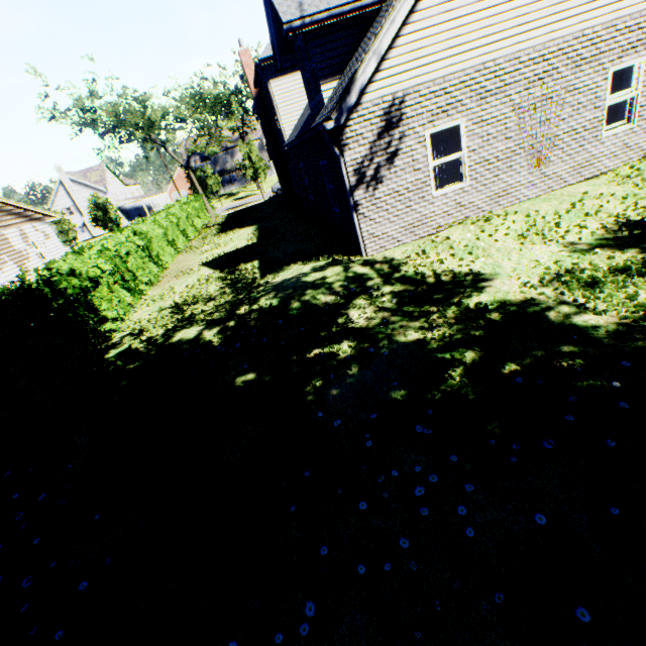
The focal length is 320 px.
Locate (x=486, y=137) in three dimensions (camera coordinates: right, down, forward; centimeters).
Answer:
(416, -473, 825)

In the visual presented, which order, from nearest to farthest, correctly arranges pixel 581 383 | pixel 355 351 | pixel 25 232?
1. pixel 581 383
2. pixel 355 351
3. pixel 25 232

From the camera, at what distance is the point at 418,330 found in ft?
17.9

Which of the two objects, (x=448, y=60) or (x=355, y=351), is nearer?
(x=355, y=351)

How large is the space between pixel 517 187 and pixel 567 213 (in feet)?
6.96

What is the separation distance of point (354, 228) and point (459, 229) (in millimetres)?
2804

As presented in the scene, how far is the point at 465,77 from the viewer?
24.9ft

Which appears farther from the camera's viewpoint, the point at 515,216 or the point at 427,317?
the point at 515,216

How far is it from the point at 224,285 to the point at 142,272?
5018 mm

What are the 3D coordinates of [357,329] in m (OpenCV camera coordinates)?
(0.65, 0.12, 5.98)

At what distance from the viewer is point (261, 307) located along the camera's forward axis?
24.9 ft

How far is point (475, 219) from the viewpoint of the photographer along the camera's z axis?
8781 millimetres

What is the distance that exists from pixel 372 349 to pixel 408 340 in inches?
23.5

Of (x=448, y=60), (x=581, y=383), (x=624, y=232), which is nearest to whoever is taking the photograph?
(x=581, y=383)

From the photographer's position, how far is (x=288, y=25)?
7.13 m

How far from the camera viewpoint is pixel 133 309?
11.7 meters

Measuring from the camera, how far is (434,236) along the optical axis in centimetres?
812

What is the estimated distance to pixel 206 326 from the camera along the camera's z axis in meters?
7.86

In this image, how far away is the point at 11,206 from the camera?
21.0 metres

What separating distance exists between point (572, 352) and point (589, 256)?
2.97 metres

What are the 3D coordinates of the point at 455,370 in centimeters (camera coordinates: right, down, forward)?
(178, 64, 434)

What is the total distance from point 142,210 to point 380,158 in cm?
7762

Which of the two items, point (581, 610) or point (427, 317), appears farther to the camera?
point (427, 317)
